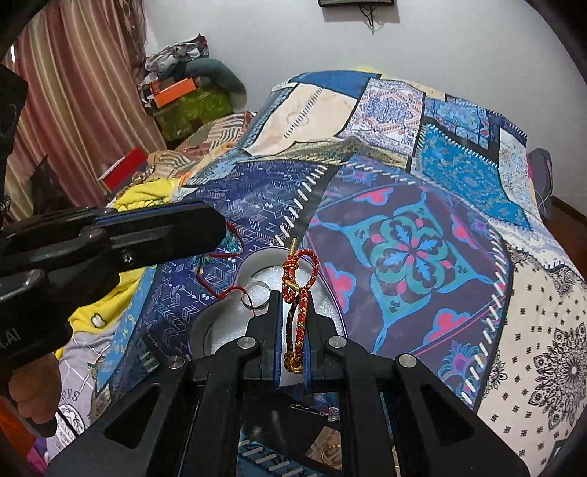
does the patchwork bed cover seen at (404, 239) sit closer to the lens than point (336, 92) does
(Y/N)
Y
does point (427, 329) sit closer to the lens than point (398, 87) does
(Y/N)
Y
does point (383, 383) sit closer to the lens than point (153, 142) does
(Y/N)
Y
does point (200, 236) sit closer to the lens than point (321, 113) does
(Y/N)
Y
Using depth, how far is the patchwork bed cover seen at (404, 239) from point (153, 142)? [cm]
about 191.8 cm
